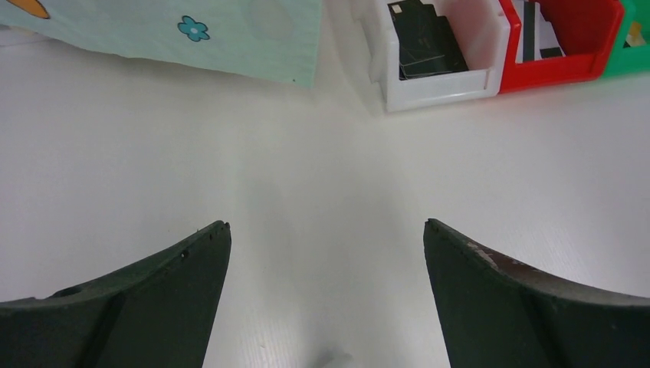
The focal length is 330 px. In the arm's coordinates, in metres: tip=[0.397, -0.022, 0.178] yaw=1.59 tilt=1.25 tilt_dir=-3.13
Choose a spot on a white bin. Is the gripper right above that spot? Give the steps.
White bin: at (479, 23)
Spot straight below the gripper: (324, 269)
Offset right in the picture ≈ 0.161 m
Offset up in the picture ≈ 0.240 m
Picture right, in the arm's axes = (cos(yaw), sin(yaw)) = (cos(1.59), sin(1.59)) = (-0.019, 1.000)
Picture up, in the arm's axes = (-sin(yaw), cos(yaw)) = (-1.000, -0.019)
Move = offset right × picture right + offset up × picture up = 0.161 × (-0.019, 1.000) + 0.240 × (-1.000, -0.019) = (-0.243, 0.156) m
New position = tip + move = (0.397, -0.022) + (-0.243, 0.156) = (0.154, 0.134) m
Distance to move = √((-0.243)² + 0.156²) = 0.289 m
Lined up (within 0.02 m)? 0.289 ≥ 0.02, so no
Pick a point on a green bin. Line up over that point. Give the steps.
Green bin: at (628, 59)
Spot straight below the gripper: (324, 269)
Offset right in the picture ≈ 0.339 m
Offset up in the picture ≈ 0.223 m
Picture right, in the arm's axes = (cos(yaw), sin(yaw)) = (cos(1.59), sin(1.59)) = (-0.019, 1.000)
Picture up, in the arm's axes = (-sin(yaw), cos(yaw)) = (-1.000, -0.019)
Move = offset right × picture right + offset up × picture up = 0.339 × (-0.019, 1.000) + 0.223 × (-1.000, -0.019) = (-0.229, 0.335) m
New position = tip + move = (0.397, -0.022) + (-0.229, 0.335) = (0.168, 0.313) m
Distance to move = √((-0.229)² + 0.335²) = 0.406 m
Lined up to begin with (within 0.02 m)? 0.406 ≥ 0.02, so no
